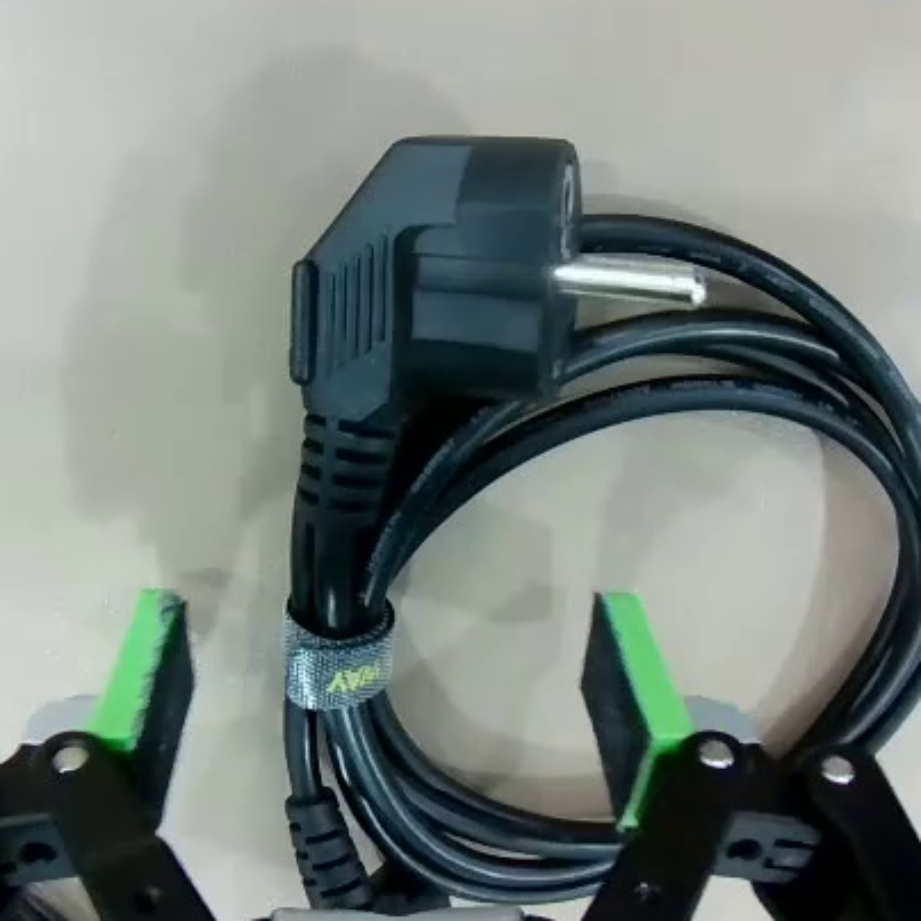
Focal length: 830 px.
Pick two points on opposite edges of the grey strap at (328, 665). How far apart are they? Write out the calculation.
Real span ~ 1.9 cm
Opposite edges: (286, 665), (390, 665)
Span in the image = 390 - 286 = 104 px
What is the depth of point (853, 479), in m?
0.15
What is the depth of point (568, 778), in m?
0.17
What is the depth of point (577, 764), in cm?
17.2
